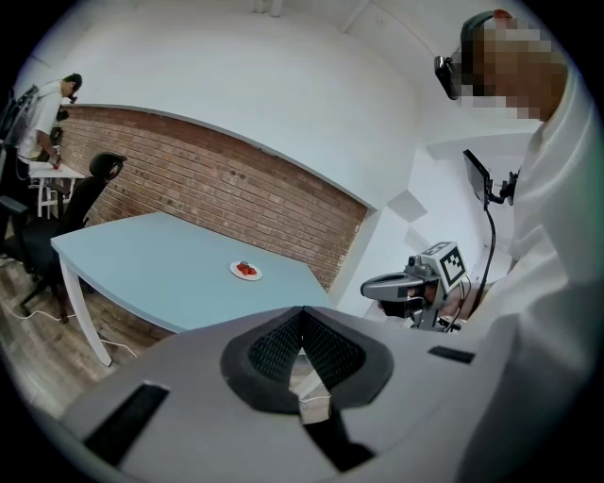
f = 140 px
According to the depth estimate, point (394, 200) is 39.8 inches from the camera.
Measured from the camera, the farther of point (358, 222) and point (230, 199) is point (358, 222).
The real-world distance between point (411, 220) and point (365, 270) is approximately 26.2 inches.
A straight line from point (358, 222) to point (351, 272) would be 18.0 inches long.
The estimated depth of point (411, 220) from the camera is 45.6 inches.
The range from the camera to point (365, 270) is 45.5 inches.
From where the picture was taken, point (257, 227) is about 40.1 inches away.
